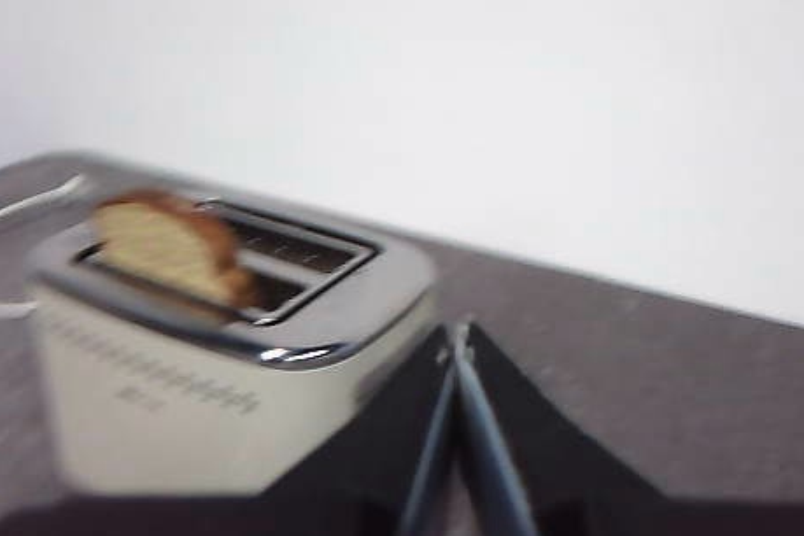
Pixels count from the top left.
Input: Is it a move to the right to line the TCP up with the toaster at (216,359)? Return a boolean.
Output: false
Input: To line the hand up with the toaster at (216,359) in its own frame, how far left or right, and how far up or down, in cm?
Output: 12.8 centimeters to the left, 16.3 centimeters down
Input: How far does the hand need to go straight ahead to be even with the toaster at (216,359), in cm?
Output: ~25.4 centimeters
